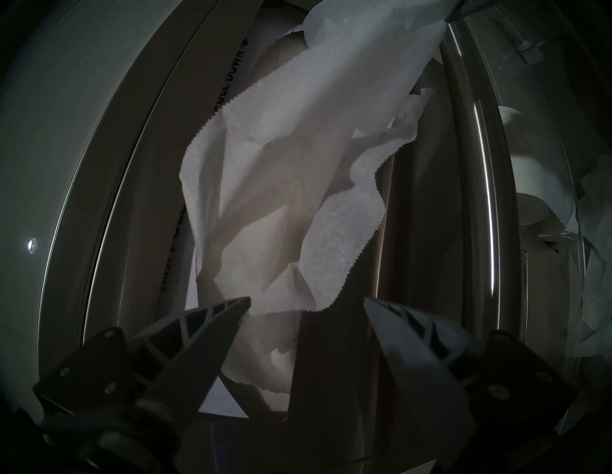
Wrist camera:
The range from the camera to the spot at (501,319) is 11.9 centimetres.
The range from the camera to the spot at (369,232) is 11.2 centimetres.
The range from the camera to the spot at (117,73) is 11.5 centimetres.
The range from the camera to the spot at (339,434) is 13.0 centimetres.
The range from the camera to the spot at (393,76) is 11.5 centimetres.
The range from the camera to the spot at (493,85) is 35.5 centimetres.
